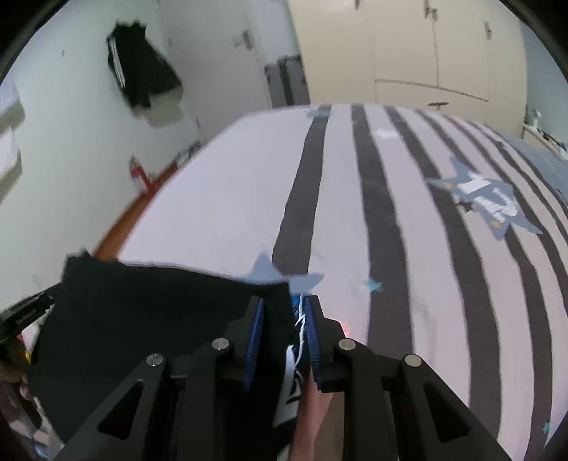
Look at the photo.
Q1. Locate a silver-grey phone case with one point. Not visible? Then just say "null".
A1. null

Q2. How far does the bed at 391,220 lie from the point of view of this shot? Not visible? Then just say "null".
A2. 0.218 m

Q3. For the point at 341,423 and the black garment at 149,319, whose distance to the camera is larger? Not visible? Then just say "null".
A3. the black garment at 149,319

